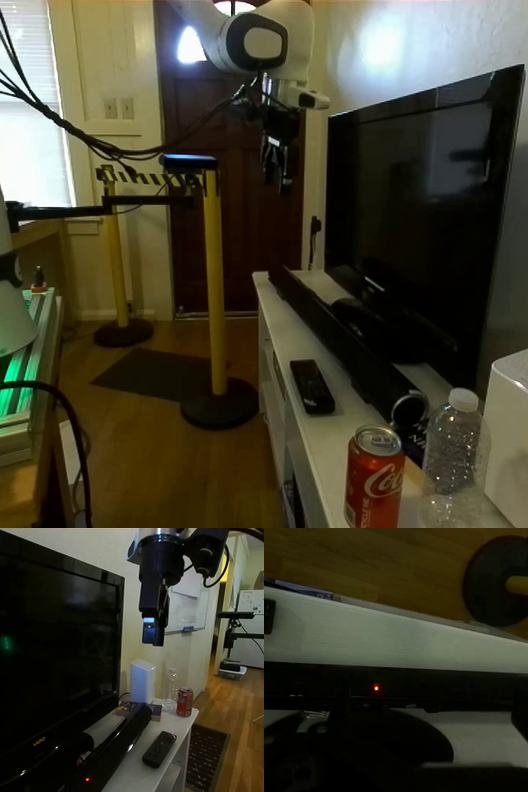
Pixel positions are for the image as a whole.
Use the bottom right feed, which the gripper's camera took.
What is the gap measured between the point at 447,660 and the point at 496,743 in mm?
232

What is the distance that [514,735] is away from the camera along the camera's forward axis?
0.668 metres

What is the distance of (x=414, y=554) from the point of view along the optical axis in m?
1.144

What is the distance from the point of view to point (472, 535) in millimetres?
1173

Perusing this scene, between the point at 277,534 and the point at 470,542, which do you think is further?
the point at 470,542

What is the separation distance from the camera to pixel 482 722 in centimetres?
63.5

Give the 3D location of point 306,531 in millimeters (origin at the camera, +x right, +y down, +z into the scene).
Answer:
(-308, -445, 1026)

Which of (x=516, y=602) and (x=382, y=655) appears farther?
(x=516, y=602)

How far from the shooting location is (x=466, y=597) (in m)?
1.242

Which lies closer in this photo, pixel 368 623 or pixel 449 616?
pixel 368 623

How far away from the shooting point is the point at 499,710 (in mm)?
550

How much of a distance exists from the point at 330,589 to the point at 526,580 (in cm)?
71.1

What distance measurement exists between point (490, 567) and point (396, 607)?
0.393 metres

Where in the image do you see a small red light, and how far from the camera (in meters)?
[376, 687], 0.479 meters

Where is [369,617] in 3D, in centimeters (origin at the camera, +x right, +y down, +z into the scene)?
(-4.6, -7.2, 51.4)

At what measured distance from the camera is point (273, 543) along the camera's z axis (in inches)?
39.91

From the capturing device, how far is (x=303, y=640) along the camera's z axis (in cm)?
49.9

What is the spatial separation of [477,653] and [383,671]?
193 mm
